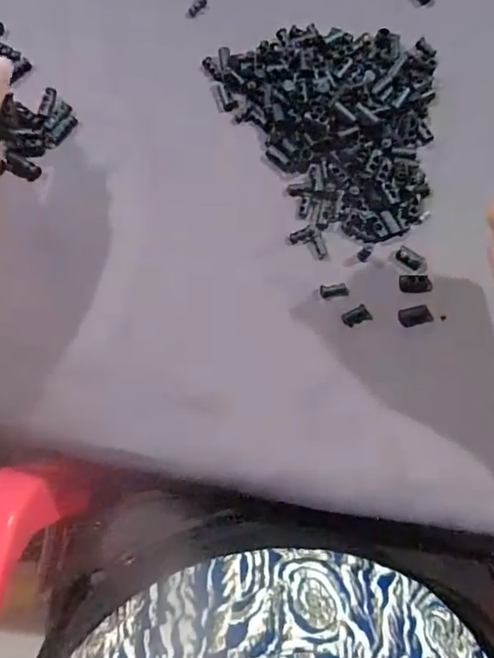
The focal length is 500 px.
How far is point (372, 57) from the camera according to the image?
364mm

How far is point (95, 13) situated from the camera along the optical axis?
0.401 meters

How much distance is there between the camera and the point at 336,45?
1.217ft

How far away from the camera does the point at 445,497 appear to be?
307mm

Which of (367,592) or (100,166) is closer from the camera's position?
(367,592)

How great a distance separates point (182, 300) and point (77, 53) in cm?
22.5

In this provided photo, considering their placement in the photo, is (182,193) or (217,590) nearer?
(217,590)

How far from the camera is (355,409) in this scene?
0.310 meters

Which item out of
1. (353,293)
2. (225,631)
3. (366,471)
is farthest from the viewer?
(353,293)

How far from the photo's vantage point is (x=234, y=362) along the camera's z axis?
1.050 ft

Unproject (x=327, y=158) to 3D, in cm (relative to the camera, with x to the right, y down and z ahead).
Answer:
(5.6, -12.0, 35.0)

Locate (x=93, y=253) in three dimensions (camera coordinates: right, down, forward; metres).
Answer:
(-0.107, -0.052, 0.346)

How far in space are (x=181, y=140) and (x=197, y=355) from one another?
16.5cm

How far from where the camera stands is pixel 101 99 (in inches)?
14.89

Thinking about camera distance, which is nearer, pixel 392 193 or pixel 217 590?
pixel 217 590

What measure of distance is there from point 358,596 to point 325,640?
0.037m

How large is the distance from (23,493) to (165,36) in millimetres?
363

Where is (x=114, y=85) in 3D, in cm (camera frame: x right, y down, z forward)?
(-10.1, -18.7, 38.2)

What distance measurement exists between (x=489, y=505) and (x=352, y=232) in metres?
0.194

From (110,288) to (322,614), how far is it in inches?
9.35

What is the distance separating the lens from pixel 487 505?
30.3 cm

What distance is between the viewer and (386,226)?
1.118 ft

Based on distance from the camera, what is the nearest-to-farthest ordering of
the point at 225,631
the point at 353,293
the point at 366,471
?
1. the point at 225,631
2. the point at 366,471
3. the point at 353,293
